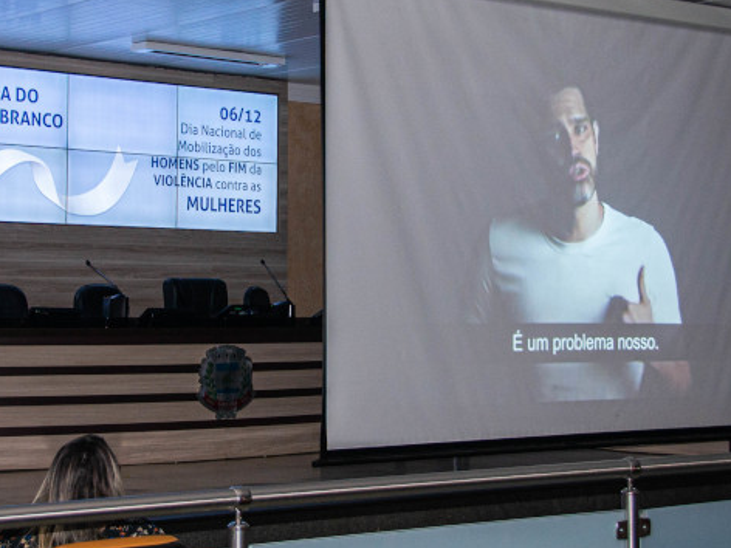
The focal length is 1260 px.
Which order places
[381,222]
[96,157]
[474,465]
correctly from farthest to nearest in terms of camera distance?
[96,157], [474,465], [381,222]

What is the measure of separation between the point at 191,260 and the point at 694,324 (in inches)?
201

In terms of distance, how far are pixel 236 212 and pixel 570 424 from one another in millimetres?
5279

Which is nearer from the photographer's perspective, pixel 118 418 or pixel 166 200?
pixel 118 418

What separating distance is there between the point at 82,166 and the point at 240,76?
1794mm

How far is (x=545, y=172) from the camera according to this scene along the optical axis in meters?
6.82

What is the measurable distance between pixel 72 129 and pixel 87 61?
60cm

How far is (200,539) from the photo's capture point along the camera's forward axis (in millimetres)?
4632

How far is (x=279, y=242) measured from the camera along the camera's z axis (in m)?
11.7

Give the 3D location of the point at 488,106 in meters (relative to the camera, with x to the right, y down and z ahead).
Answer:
(0.63, -0.87, 6.57)

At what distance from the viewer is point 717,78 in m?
7.61

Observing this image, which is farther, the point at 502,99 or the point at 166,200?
the point at 166,200

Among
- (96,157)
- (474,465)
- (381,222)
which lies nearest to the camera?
(381,222)

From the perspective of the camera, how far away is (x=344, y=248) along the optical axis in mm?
6029

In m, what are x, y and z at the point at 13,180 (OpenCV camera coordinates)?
(-2.85, -0.76, 10.02)

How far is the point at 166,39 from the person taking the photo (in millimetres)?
9662

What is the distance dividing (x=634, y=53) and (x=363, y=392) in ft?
8.73

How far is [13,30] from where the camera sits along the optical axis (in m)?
9.24

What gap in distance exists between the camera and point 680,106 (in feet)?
24.3

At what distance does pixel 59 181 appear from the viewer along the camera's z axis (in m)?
10.3

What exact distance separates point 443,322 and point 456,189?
683mm

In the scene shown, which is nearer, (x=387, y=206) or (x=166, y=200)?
(x=387, y=206)

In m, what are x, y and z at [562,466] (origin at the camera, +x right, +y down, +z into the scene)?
(0.48, 0.47, 3.13)
